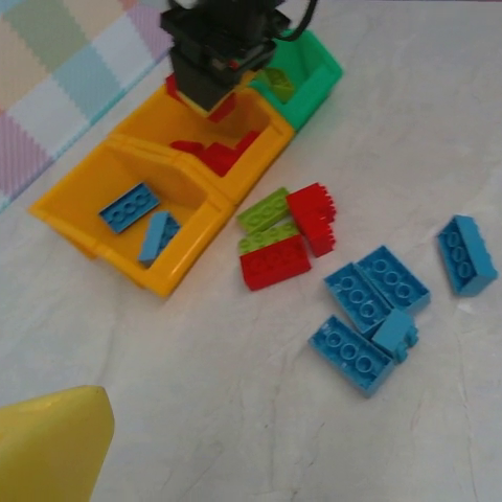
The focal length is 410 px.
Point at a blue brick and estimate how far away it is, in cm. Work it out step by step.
Location: (359, 361)
Edges: (320, 327), (383, 380)
Apparent span = sqrt((383 - 320)**2 + (380 - 327)**2) = 82 px
Physical span ~ 6.6 cm
Distance from the camera = focal length * physical span / apparent span = 410 * 6.6 / 82 = 33.0 cm
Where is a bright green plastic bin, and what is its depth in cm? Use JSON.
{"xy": [305, 62], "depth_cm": 53.9}
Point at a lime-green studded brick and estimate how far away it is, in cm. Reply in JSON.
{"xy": [269, 209], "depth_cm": 44.7}
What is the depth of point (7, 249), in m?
0.526
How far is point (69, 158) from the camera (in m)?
0.609
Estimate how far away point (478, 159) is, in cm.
43.1
